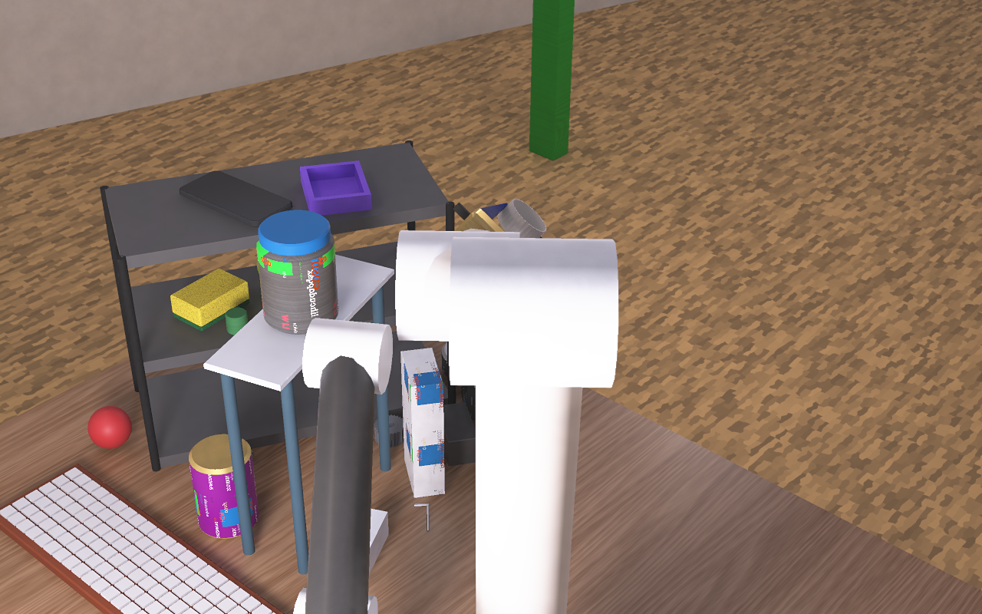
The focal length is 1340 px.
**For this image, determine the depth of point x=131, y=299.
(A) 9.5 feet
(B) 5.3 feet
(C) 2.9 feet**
(B)

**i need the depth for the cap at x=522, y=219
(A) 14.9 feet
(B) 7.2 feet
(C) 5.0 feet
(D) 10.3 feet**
(C)

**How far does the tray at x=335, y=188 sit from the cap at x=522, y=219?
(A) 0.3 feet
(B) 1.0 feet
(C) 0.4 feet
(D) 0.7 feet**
(B)

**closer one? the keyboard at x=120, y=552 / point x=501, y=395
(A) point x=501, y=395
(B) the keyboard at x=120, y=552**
(A)

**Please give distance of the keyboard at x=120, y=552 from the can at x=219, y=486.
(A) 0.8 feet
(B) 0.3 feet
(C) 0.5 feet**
(C)

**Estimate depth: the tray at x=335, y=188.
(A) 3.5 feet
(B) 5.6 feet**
(B)

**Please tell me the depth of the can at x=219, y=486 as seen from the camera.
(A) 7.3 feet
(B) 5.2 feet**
(B)

